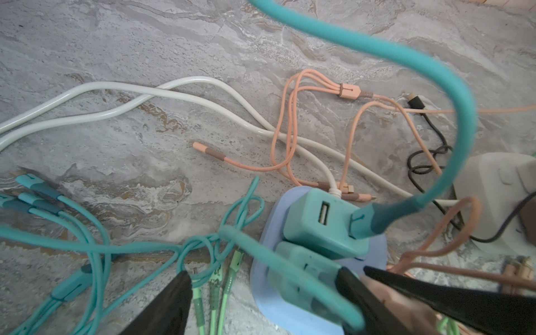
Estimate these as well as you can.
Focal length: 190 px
[request] Which of the green USB connector seen at <237, 256> and the blue socket block seen at <319, 218> is the more distant one from the gripper's fingertips?
A) the green USB connector B) the blue socket block
[reply] A) the green USB connector
[request] Seen from the wrist camera, is moving the plug seen at <43, 206> toward the blue socket block seen at <319, 218> a move to the right or to the left?
A) left B) right
[reply] B) right
[request] Advancing 4 centimetres: do the gripper fingertips pass the plug seen at <43, 206>?
A) Yes B) No
[reply] B) No
